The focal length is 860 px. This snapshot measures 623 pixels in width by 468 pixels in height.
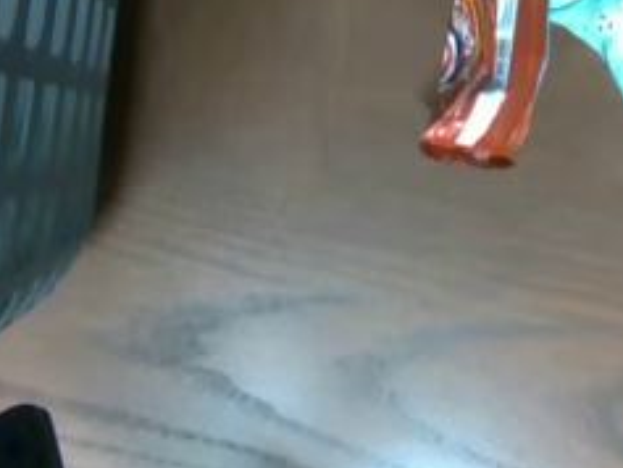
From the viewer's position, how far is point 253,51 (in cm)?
40.5

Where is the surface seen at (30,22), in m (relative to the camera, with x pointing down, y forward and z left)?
(-0.065, 0.274, 0.085)

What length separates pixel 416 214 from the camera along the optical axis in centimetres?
40.4

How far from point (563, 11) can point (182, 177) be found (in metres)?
0.191

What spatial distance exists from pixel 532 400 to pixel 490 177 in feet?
0.359

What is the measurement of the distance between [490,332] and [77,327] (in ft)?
0.633

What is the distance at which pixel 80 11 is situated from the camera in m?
0.325

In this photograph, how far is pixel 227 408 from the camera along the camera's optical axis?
0.423m

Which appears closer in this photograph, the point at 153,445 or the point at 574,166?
the point at 574,166

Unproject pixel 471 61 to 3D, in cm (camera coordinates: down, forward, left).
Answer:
(-7.7, 37.2, -7.2)

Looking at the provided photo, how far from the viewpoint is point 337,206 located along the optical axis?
408mm

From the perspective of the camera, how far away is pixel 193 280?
41.8 cm

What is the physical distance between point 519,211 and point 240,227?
132mm

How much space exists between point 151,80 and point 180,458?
17.8 cm

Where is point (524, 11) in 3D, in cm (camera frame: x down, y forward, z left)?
(-9.7, 35.8, -9.3)

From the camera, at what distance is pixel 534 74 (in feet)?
1.194

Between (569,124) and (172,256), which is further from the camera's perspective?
(172,256)

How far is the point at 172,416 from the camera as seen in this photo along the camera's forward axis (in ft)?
1.397

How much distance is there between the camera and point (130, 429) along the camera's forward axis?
42.8 cm

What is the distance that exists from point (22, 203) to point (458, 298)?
0.649ft
